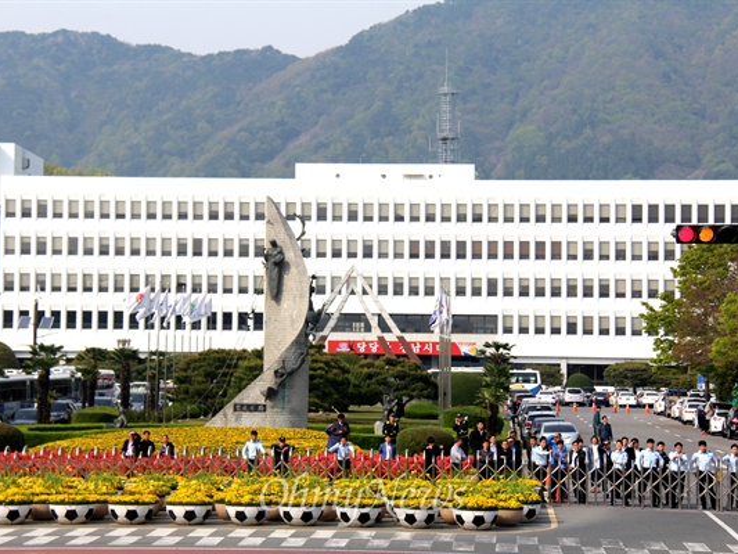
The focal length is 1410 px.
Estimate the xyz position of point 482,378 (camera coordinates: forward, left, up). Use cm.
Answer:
(7053, -569, -510)

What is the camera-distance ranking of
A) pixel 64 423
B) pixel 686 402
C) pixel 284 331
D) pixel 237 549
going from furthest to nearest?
pixel 686 402
pixel 64 423
pixel 284 331
pixel 237 549

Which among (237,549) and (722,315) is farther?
(722,315)

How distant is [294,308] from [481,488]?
1968cm

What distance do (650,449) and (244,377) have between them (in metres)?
31.5

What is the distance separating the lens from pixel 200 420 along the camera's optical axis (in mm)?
64529

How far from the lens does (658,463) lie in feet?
109

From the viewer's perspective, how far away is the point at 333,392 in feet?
206

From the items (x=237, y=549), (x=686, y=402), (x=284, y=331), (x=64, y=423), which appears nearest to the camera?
(x=237, y=549)

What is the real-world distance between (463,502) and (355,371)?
41.7 m

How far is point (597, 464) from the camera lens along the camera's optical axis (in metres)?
34.3

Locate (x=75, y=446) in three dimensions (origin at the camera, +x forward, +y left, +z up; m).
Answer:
(39.62, 8.28, -4.78)

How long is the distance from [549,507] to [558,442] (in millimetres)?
2506

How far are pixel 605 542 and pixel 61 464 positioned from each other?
13.4 metres

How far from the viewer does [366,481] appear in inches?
1156

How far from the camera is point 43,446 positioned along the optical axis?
132 feet

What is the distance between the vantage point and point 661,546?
2540cm

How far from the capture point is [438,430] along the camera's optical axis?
41.7 m

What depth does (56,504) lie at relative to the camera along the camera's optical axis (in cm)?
2738

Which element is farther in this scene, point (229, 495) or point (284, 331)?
point (284, 331)

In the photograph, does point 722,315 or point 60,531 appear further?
point 722,315

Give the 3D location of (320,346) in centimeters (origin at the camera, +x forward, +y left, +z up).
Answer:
(7311, 252, -364)

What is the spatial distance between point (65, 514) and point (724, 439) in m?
42.4
